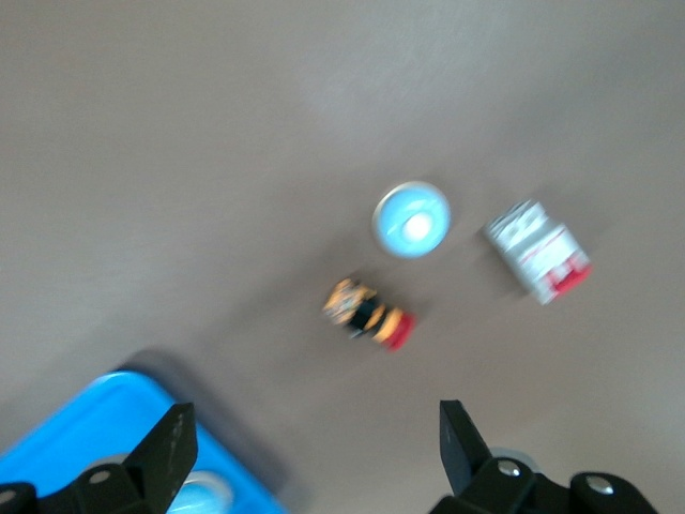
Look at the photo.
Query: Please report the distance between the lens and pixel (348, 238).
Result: approx. 38.1cm
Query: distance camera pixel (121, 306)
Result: approx. 40.5cm
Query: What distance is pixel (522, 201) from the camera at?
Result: approx. 36.7cm
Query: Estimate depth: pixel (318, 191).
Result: approx. 37.0cm
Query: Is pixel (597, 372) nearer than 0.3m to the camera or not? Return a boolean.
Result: false
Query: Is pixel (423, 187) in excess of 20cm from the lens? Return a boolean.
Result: true
